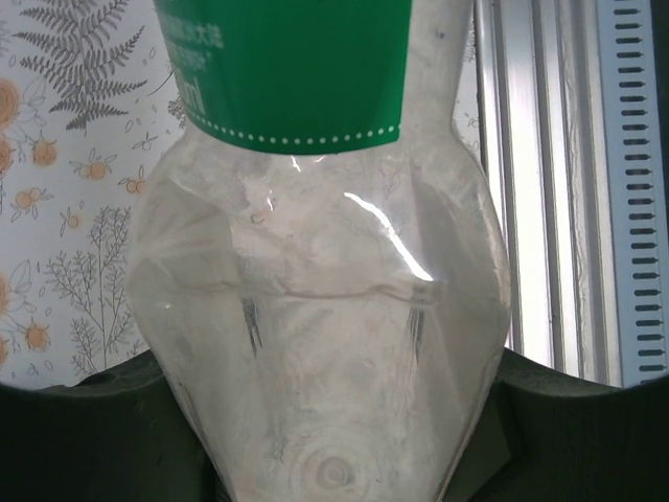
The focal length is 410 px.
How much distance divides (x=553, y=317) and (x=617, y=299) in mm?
49

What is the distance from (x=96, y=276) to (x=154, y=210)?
6.6cm

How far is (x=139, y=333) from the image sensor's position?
0.994 feet

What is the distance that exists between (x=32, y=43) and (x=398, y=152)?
0.969 ft

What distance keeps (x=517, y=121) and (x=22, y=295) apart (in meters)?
0.395

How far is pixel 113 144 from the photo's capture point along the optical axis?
30.9 centimetres

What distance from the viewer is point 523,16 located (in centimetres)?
30.9

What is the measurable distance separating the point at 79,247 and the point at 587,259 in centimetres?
37.9

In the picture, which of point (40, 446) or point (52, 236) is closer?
point (40, 446)

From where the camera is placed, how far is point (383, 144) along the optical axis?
308 mm

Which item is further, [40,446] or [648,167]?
[648,167]

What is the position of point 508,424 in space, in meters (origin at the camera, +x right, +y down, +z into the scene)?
(0.030, 0.029, 0.068)

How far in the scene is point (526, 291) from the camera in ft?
0.980

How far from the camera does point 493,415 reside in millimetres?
72

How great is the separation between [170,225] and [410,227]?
176mm

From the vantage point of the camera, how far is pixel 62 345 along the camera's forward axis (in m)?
0.302

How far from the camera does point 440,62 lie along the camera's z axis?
1.005 feet

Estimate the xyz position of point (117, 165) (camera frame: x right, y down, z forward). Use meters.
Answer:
(-0.162, -0.065, 0.309)

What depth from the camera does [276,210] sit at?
11.98 inches

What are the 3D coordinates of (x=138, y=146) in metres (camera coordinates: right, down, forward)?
(-0.146, -0.080, 0.309)
